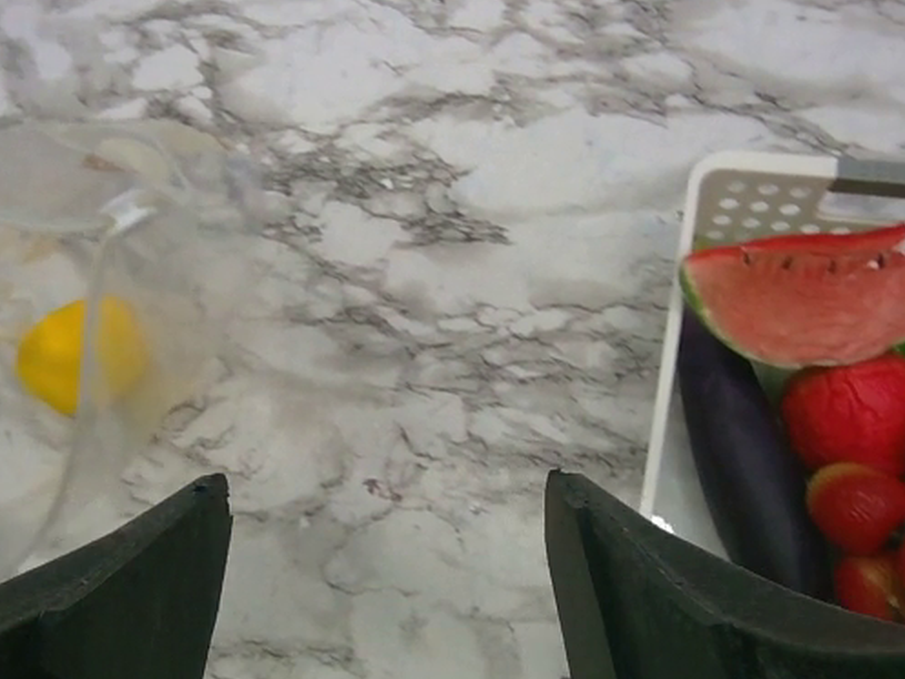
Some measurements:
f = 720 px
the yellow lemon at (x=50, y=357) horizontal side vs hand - left
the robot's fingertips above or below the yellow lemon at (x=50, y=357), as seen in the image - below
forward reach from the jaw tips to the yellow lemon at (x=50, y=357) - 19.8 centimeters
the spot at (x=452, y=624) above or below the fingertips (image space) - below
